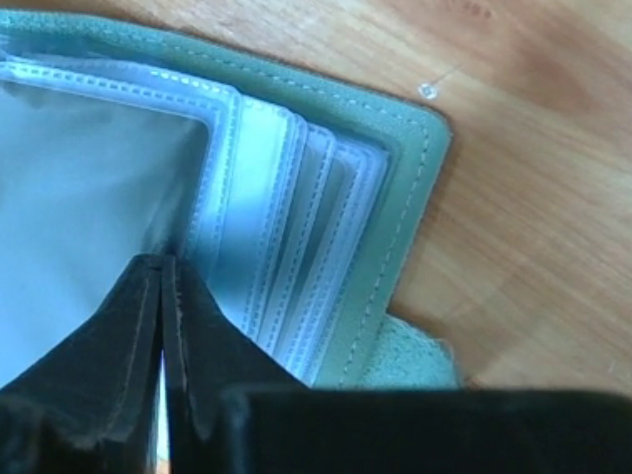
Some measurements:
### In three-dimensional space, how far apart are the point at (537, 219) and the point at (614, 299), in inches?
roughly 0.8 in

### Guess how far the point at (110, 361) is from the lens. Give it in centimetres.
Roughly 8.6 cm.

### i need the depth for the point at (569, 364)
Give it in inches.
Roughly 5.7 in.

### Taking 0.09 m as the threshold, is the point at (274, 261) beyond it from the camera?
yes

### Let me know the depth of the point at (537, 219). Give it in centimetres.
13.7 cm or so.

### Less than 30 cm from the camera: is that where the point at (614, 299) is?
yes

